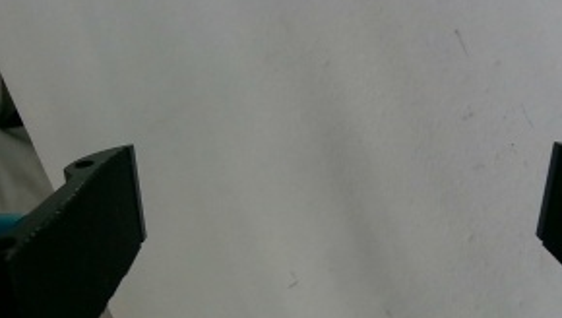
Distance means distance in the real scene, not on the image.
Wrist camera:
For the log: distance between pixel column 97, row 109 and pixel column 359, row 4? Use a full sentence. The direct distance between pixel column 97, row 109 and pixel column 359, row 4 works out to 15.5 cm.
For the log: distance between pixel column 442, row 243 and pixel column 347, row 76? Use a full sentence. The direct distance between pixel column 442, row 243 and pixel column 347, row 76 works out to 10.2 cm.
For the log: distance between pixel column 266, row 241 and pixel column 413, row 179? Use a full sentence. The direct distance between pixel column 266, row 241 and pixel column 413, row 179 works out to 8.5 cm.
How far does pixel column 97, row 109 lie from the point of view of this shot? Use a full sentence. Pixel column 97, row 109 appears at a camera distance of 23.7 cm.
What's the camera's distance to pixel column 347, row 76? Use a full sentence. The distance between the lens and pixel column 347, row 76 is 22.3 cm.
